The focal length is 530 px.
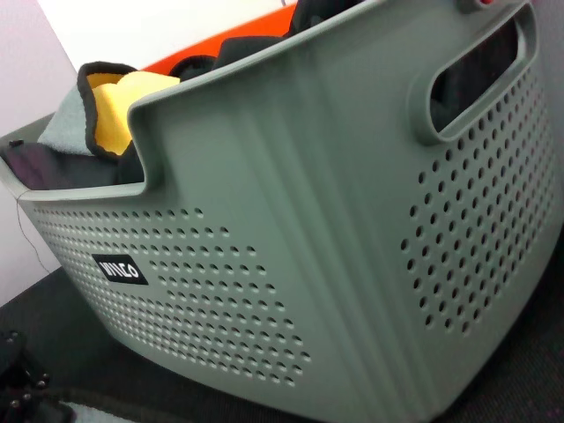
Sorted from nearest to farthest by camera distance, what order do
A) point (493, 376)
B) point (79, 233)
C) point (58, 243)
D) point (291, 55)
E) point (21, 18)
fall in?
point (291, 55)
point (493, 376)
point (79, 233)
point (58, 243)
point (21, 18)

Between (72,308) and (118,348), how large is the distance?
15.8 cm

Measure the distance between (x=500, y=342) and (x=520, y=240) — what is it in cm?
6.0

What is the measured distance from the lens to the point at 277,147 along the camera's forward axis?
0.204 m

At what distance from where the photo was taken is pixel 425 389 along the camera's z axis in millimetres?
270

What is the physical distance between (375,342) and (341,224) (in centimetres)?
6.6

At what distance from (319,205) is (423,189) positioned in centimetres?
5.6

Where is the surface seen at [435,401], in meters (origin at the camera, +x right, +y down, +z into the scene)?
(0.075, 0.096, 0.275)

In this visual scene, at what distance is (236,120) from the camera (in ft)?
0.659

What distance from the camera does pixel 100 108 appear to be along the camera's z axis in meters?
0.394

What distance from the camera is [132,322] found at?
40.2 cm

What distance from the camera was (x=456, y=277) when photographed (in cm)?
27.0

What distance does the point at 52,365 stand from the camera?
512mm

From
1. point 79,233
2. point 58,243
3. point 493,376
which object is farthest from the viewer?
point 58,243

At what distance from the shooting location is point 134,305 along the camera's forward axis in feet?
1.229

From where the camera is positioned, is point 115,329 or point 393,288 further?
point 115,329

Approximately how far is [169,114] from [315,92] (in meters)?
0.060

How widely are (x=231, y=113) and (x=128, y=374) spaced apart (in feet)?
1.043

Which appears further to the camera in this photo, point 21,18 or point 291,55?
point 21,18

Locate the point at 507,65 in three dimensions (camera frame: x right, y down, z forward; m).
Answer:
(0.121, -0.081, 0.297)

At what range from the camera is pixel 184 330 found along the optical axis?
342 mm

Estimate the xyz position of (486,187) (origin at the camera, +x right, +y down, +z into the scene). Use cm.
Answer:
(10.3, -1.3, 28.0)

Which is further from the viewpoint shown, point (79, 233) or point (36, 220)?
point (36, 220)
